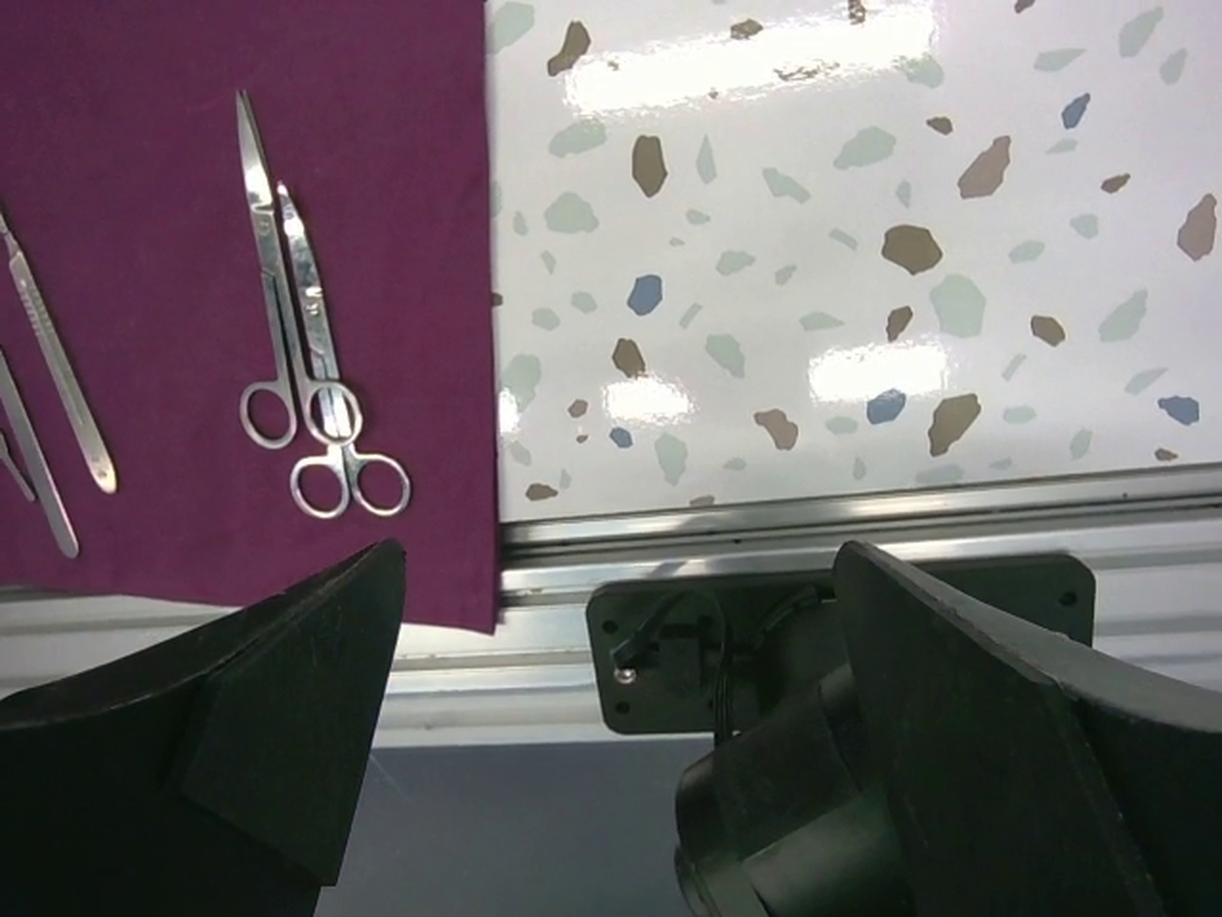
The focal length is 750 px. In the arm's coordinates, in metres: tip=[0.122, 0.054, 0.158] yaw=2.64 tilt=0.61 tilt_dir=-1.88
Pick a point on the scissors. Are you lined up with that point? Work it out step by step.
Scissors: pixel (291, 381)
Going straight down, the gripper lands at: (675, 409)
Error right in the picture ≈ -0.158 m
Error up in the picture ≈ 0.009 m
Picture right, in the arm's axes = (cos(yaw), sin(yaw)) = (cos(2.64), sin(2.64)) = (-0.877, 0.481)
Picture up, in the arm's axes = (-sin(yaw), cos(yaw)) = (-0.481, -0.877)
Move = error right × picture right + error up × picture up = -0.158 × (-0.877, 0.481) + 0.009 × (-0.481, -0.877) = (0.134, -0.084) m
New position = tip + move = (0.122, 0.054) + (0.134, -0.084) = (0.256, -0.030) m
Distance to move = √(0.134² + (-0.084)²) = 0.158 m
Lined up (within 0.02 m)? 0.158 ≥ 0.02, so no
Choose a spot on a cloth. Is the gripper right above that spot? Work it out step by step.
Cloth: pixel (121, 176)
Going straight down, the gripper lands at: (675, 409)
Error right in the picture ≈ -0.218 m
Error up in the picture ≈ 0.089 m
Picture right, in the arm's axes = (cos(yaw), sin(yaw)) = (cos(2.64), sin(2.64)) = (-0.877, 0.481)
Picture up, in the arm's axes = (-sin(yaw), cos(yaw)) = (-0.481, -0.877)
Move = error right × picture right + error up × picture up = -0.218 × (-0.877, 0.481) + 0.089 × (-0.481, -0.877) = (0.148, -0.183) m
New position = tip + move = (0.122, 0.054) + (0.148, -0.183) = (0.270, -0.129) m
Distance to move = √(0.148² + (-0.183)²) = 0.235 m
Lined up (within 0.02 m)? 0.235 ≥ 0.02, so no
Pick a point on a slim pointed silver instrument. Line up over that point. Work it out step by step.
Slim pointed silver instrument: pixel (83, 421)
Going straight down, the gripper lands at: (675, 409)
Error right in the picture ≈ -0.259 m
Error up in the picture ≈ -0.011 m
Picture right, in the arm's axes = (cos(yaw), sin(yaw)) = (cos(2.64), sin(2.64)) = (-0.877, 0.481)
Picture up, in the arm's axes = (-sin(yaw), cos(yaw)) = (-0.481, -0.877)
Move = error right × picture right + error up × picture up = -0.259 × (-0.877, 0.481) + (-0.011) × (-0.481, -0.877) = (0.232, -0.115) m
New position = tip + move = (0.122, 0.054) + (0.232, -0.115) = (0.354, -0.061) m
Distance to move = √(0.232² + (-0.115)²) = 0.259 m
Already lined up (within 0.02 m)? 0.259 ≥ 0.02, so no
